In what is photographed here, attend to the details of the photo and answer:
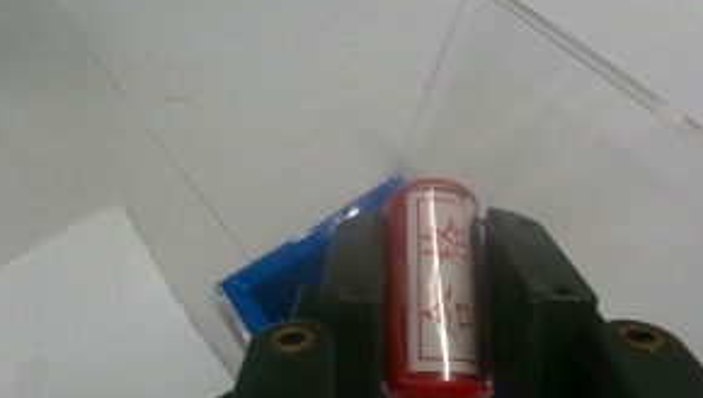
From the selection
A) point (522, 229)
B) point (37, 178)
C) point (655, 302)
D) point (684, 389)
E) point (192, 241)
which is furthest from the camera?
point (37, 178)

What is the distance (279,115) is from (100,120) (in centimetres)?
9.1

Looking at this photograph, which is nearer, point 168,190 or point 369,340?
point 369,340

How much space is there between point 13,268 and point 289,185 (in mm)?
119

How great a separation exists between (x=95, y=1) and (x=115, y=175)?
14.2 centimetres

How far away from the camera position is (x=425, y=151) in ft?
0.797

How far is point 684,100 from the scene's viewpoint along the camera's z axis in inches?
9.78

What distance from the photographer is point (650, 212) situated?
0.700ft

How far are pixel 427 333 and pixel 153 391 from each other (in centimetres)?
14.0

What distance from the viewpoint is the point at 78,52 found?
306 mm

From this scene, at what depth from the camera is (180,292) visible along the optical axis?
21.3 cm

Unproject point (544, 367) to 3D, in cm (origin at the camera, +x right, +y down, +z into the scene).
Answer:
(2.8, 2.4, 7.3)

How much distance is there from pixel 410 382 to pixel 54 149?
0.243m

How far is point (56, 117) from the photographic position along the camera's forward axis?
0.911 ft

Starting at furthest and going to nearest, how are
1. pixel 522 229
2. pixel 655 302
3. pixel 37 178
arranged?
pixel 37 178 > pixel 655 302 > pixel 522 229

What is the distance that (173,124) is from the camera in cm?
26.7

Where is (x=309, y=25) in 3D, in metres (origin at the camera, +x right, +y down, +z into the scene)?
(-0.023, -0.097, 0.303)

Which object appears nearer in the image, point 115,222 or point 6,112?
point 115,222

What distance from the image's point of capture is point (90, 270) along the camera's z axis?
22.1 cm

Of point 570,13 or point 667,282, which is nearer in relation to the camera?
point 667,282

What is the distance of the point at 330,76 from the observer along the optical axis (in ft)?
0.910

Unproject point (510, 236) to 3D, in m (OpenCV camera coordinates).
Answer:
(0.028, 0.007, 0.090)

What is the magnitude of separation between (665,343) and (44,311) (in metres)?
0.219
